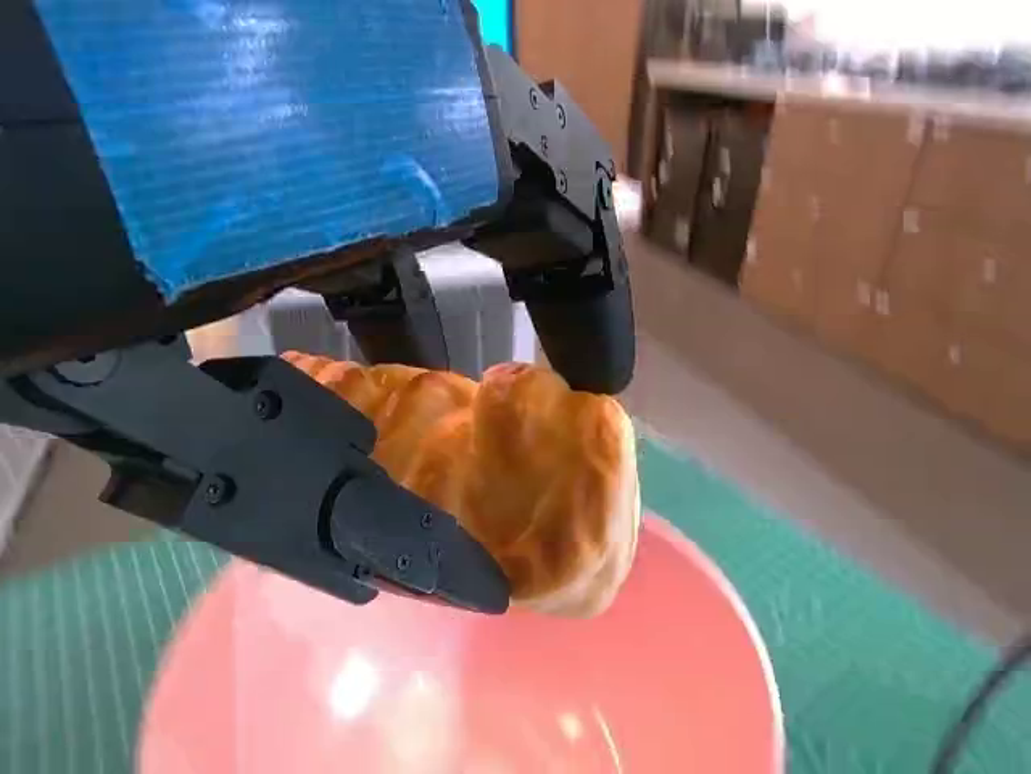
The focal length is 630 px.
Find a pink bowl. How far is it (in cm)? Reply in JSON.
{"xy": [284, 678], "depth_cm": 23.8}
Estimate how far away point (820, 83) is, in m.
2.533
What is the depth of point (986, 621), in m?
1.381
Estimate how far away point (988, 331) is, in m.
2.039
